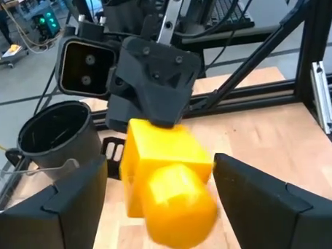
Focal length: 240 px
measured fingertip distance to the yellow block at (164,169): 1.3 cm.
